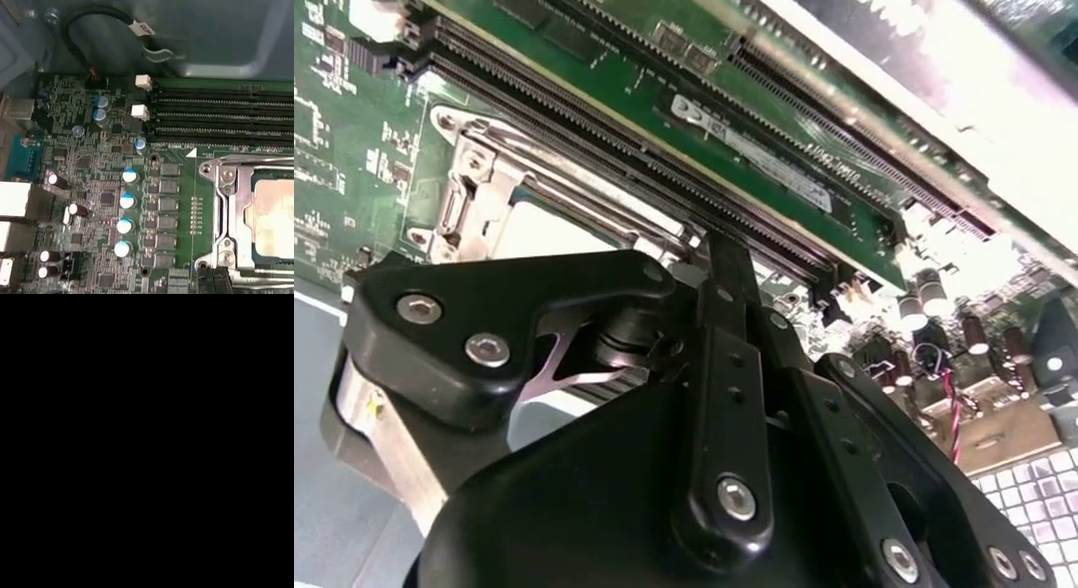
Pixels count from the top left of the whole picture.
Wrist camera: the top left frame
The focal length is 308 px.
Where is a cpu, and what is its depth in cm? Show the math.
Location: (287, 215)
Edges: (286, 257), (288, 179)
Apparent span = √((288 - 286)² + (257 - 179)²) = 78 px
Real span ≈ 4.3 cm
Distance from the camera = focal length × real span / apparent span = 308 × 4.3 / 78 = 17.0 cm
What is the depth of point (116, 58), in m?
0.189
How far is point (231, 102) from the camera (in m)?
0.196
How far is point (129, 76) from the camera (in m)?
0.206
